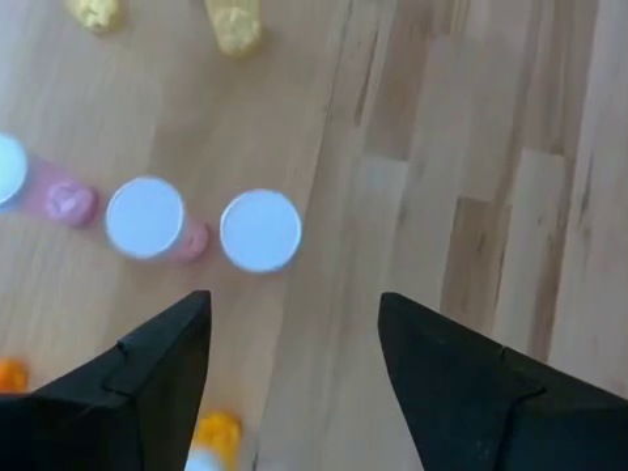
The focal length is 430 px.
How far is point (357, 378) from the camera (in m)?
0.33
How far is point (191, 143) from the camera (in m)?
0.20
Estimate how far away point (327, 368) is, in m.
0.33
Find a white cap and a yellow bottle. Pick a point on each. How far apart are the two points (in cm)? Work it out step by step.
White cap: at (259, 217), depth ≈ 15.6 cm
Yellow bottle: at (237, 21), depth ≈ 20.7 cm
Difference in the image plane ≈ 10.0 cm
Depth difference = 20.7 - 15.6 = 5.1 cm
Distance = sqrt(difference in the image plane^2 + depth difference^2) = sqrt(10.0^2 + 5.1^2) = 11.2 cm
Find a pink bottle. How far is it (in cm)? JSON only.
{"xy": [4, 182], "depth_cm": 14.4}
